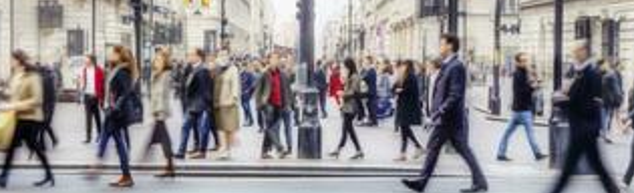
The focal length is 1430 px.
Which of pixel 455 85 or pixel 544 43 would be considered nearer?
pixel 455 85

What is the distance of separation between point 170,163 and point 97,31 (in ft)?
128

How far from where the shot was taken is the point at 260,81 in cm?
1905

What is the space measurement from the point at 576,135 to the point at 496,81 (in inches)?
863

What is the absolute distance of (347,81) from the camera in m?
23.0

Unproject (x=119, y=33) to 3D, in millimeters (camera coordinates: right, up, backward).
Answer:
(-8081, 2598, -58686)

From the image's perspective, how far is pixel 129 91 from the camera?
48.8 ft

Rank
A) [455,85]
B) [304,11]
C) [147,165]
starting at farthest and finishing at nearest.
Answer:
[304,11]
[147,165]
[455,85]

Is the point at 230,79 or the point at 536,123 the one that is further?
the point at 536,123

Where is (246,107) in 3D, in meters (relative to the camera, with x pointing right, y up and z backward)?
(-1.36, -0.21, -27.73)

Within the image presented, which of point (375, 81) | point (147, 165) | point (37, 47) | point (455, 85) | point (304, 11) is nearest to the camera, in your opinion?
point (455, 85)

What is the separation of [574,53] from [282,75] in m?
7.61

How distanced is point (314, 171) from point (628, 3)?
81.6 feet

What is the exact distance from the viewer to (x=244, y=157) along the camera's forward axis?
18.3 m

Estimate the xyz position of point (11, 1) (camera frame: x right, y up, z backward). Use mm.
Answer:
(-8481, 2651, -39718)

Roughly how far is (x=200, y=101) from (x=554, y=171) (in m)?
4.39

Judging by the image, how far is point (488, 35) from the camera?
7530cm

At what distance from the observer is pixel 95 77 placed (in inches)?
851

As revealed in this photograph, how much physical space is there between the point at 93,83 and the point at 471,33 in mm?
55721

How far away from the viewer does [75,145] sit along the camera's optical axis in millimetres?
20807

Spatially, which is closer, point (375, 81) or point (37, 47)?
point (375, 81)

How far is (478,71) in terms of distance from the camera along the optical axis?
67.9m

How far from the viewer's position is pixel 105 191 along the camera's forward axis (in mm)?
13729
